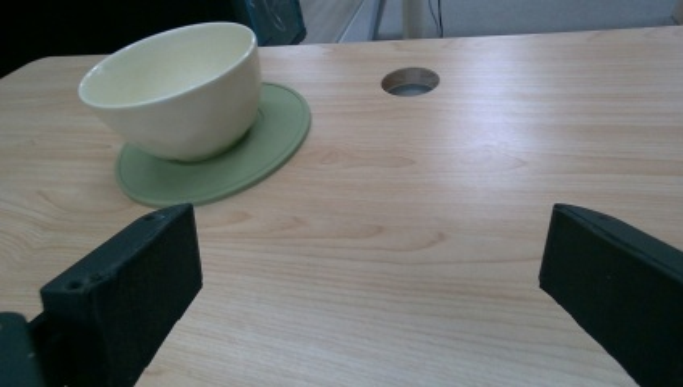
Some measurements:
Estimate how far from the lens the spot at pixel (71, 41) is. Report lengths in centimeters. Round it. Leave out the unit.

110

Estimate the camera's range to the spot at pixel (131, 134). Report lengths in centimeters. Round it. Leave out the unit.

22

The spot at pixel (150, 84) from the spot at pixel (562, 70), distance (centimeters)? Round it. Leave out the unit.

33

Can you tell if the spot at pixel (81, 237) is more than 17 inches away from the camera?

No

